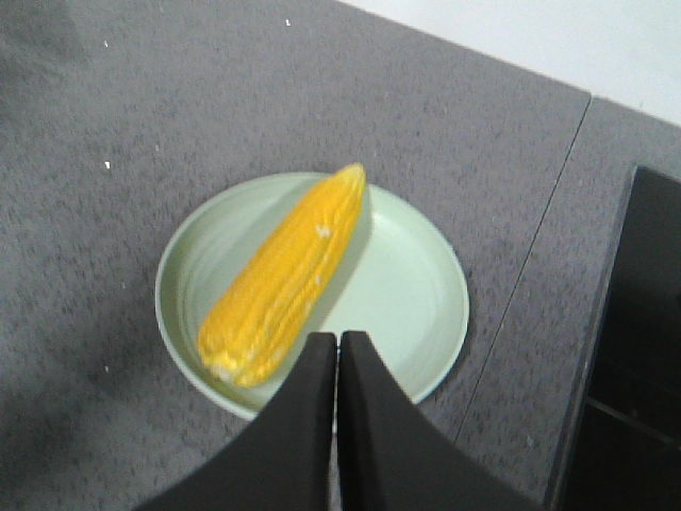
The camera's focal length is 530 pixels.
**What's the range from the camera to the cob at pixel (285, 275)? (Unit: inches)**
~12.1in

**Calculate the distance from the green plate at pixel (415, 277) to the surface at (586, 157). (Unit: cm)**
~24.1cm

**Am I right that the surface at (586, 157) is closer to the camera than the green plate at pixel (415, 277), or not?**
no

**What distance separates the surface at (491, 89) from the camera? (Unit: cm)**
~55.0cm

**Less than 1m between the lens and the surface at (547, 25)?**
yes

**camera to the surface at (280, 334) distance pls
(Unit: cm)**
~29.3cm

